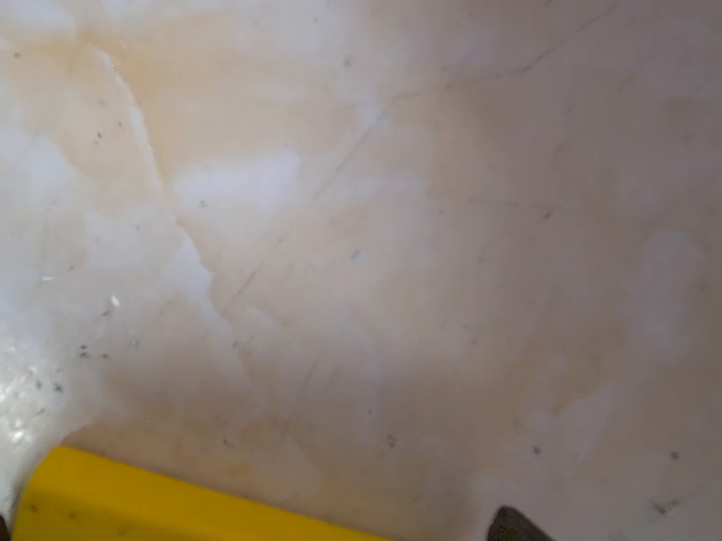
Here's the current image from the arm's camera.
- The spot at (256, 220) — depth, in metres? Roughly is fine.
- The depth is 0.09 metres.
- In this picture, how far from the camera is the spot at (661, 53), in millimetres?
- About 117 millimetres.
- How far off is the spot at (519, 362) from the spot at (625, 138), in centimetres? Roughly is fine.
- Roughly 5 centimetres.
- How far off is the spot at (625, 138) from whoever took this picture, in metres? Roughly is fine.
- Maybe 0.12 metres.
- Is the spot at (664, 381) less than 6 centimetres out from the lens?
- nope
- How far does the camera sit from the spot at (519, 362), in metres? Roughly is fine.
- It's 0.11 metres away.
